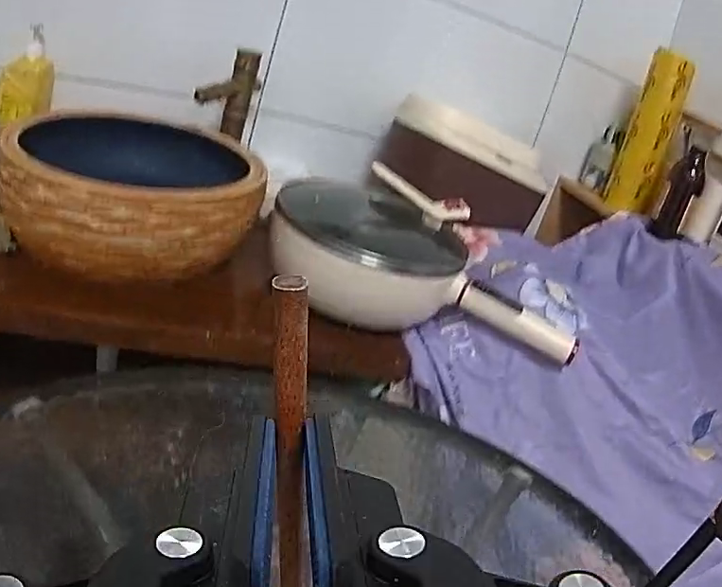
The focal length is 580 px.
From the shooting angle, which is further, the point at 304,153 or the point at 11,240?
the point at 304,153

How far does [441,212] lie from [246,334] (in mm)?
324

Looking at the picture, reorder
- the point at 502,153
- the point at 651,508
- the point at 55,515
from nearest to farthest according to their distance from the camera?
the point at 55,515, the point at 651,508, the point at 502,153

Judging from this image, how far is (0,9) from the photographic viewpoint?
2.544ft

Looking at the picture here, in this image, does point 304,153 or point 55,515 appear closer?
point 55,515

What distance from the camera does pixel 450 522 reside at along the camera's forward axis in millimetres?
528

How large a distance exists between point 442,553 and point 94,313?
637mm

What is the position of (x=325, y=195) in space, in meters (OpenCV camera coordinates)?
(-0.051, -0.142, 0.834)

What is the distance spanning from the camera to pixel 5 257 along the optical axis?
656mm

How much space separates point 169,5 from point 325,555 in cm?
100.7

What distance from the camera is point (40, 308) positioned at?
0.600 meters

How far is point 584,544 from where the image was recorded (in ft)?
1.777

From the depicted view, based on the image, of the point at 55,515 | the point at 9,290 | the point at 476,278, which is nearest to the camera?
the point at 55,515

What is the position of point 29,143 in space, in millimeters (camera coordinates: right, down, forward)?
(-463, -213, 704)

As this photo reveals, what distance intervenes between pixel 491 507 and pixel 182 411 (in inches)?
13.01

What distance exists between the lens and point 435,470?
592 millimetres

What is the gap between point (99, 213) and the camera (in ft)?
1.957

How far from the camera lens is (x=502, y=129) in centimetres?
117.0

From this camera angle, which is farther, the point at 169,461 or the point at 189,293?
the point at 189,293

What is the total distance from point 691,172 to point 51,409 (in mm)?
1090

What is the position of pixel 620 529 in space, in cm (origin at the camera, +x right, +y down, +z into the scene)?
(34.0, 30.1, 65.2)

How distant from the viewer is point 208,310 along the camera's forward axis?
0.717 meters

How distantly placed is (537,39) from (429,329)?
691 millimetres
